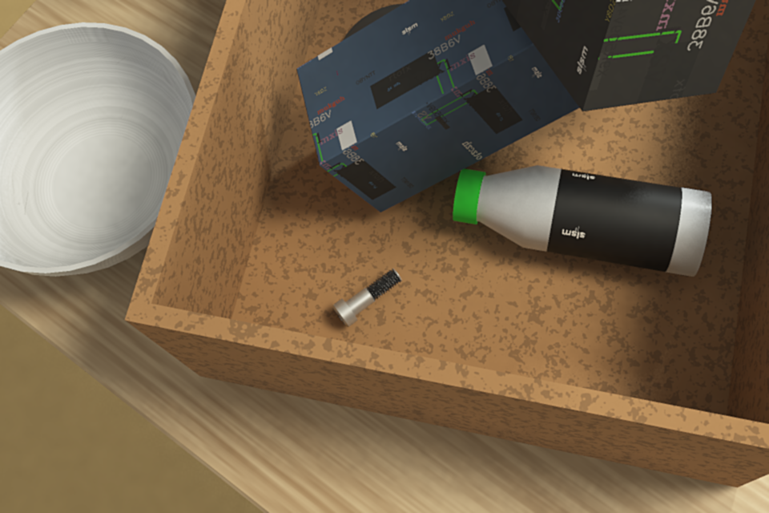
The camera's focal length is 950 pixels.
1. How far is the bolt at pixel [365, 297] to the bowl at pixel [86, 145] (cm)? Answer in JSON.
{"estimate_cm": 21.2}
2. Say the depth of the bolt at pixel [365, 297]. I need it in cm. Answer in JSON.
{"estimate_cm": 53.5}
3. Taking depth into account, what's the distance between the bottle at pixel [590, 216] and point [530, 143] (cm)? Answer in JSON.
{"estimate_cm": 8.4}
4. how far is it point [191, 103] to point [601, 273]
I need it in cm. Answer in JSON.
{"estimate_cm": 25.5}
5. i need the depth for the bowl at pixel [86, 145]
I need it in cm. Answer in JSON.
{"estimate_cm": 60.1}
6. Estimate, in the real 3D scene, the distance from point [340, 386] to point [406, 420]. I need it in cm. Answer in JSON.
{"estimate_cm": 6.7}
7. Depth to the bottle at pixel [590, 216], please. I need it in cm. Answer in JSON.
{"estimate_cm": 50.3}
